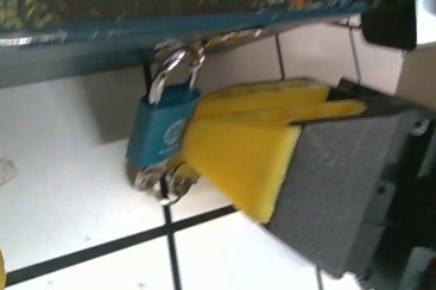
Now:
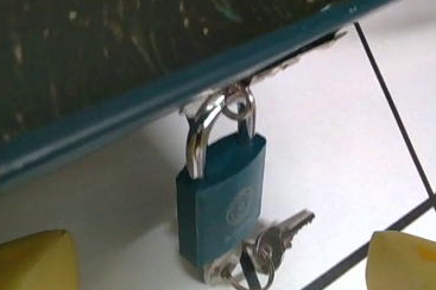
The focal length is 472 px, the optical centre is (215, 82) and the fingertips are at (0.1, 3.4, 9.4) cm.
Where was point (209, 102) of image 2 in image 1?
[177, 54]
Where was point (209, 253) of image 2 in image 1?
[147, 158]
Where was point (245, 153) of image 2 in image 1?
[187, 97]
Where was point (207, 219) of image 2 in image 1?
[153, 131]
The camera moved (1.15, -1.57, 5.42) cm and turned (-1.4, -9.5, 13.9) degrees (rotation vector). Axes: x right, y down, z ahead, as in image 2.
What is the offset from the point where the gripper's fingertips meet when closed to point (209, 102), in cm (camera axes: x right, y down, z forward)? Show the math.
Same point in image 1: (177, 54)
Lens distortion: small
Without the rotation = (177, 54) rotated by (1.4, 9.5, -13.9) degrees = (248, 43)
Disparity in y = 43 − 102 = -59 px
Pixels from centre = 43 − 82 = -39 px
Depth = (focal length × move down − pixels from centre × move ahead) ÷ disparity = (472 × (-1.57) − (-39) × 5.42) ÷ (-59) = (-741.04 − (-211.38)) ÷ (-59) = -529.66 ÷ (-59) = 9.0 cm
Right of the camera = (x − centre x) × depth ÷ focal length = (209 − 215) × 9.0 ÷ 472 = -0.1 cm
Down from the camera = (y − centre y) × depth ÷ focal length = (102 − 82) × 9.0 ÷ 472 = 0.4 cm
From the fingertips = (right, down, depth) − fingertips = (-0.1, 0.4, 9.0) − (0.1, 3.4, 9.4) = (-0.2, -3.0, -0.4) cm
Between the fingers? no
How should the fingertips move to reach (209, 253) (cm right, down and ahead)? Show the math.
Same point in image 1: (147, 158)
Lens distortion: small
Without the rotation = (147, 158) rotated by (1.4, 9.5, -13.9) degrees = (244, 150)
Disparity in y = 150 − 253 = -103 px
Pixels from centre = 150 − 82 = 68 px
Depth = (focal length × move down − pixels from centre × move ahead) ÷ disparity = (472 × (-1.57) − 68 × 5.42) ÷ (-103) = (-741.04 − 368.56) ÷ (-103) = -1109.6 ÷ (-103) = 10.8 cm
Right of the camera = (x − centre x) × depth ÷ focal length = (209 − 215) × 10.8 ÷ 472 = -0.1 cm
Down from the camera = (y − centre y) × depth ÷ focal length = (253 − 82) × 10.8 ÷ 472 = 3.9 cm
From the fingertips = (right, down, depth) − fingertips = (-0.1, 3.9, 10.8) − (0.1, 3.4, 9.4) = (-0.2, 0.5, 1.4) cm
Between the fingers? maybe
